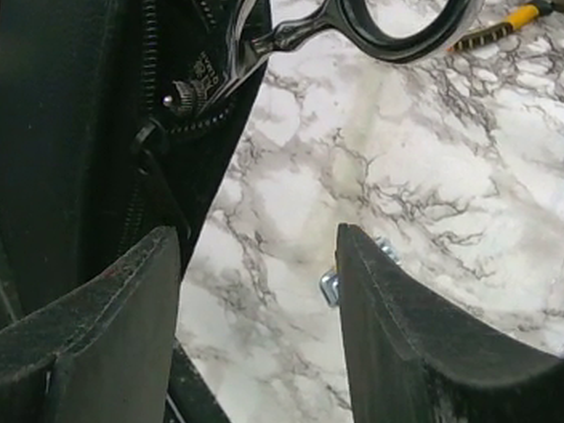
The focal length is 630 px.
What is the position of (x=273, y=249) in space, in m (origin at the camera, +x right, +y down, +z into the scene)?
(-0.007, 0.030, 0.516)

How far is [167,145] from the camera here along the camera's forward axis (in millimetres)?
142

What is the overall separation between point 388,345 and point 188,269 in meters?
0.469

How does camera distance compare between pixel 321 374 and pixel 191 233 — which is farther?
pixel 321 374

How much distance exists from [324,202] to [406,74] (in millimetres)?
148

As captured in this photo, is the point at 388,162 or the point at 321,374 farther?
the point at 388,162

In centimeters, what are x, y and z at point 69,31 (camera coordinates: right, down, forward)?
(-5.1, -4.3, 14.8)

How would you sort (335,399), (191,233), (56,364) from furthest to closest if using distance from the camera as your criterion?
(335,399)
(191,233)
(56,364)

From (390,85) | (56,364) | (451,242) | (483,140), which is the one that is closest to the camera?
(56,364)

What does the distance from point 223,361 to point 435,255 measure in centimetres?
17.4

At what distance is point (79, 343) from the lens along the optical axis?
3.21 inches

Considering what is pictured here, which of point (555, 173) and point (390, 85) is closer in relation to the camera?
point (555, 173)

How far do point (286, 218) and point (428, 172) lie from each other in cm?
12.3

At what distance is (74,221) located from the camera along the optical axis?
158 mm

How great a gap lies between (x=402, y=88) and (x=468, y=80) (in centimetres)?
5.8

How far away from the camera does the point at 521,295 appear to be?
41.3cm

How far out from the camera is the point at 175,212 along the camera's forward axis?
0.498 feet

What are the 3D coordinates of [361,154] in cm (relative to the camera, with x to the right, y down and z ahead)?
(6.8, -4.9, 53.5)

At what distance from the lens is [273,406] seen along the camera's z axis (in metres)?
0.442

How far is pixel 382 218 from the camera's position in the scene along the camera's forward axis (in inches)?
19.33

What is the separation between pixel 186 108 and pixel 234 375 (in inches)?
14.10

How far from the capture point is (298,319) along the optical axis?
18.56 inches

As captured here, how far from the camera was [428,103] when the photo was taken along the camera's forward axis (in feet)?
1.759
